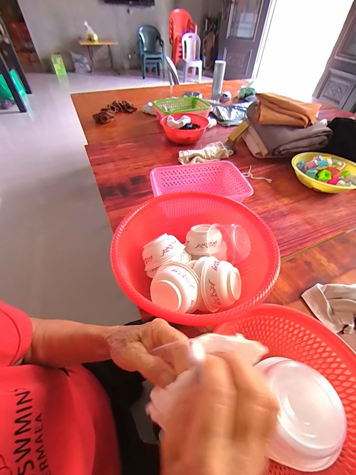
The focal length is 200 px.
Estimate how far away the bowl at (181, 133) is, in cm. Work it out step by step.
Edge pixels: (160, 123), (208, 123)
Actual size ≈ 25.0 cm
Size in pixels = 208 - 160 = 48 px
Distance = focal length × actual size / size in pixels = 200 × 25.0 / 48 = 104.2 cm
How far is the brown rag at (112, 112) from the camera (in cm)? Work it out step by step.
Edge pixels: (94, 120), (132, 103)
Actual size ≈ 25.5 cm
Size in pixels = √((132 - 94)² + (120 - 103)²) = 42 px
Distance = focal length × actual size / size in pixels = 200 × 25.5 / 42 = 121.4 cm
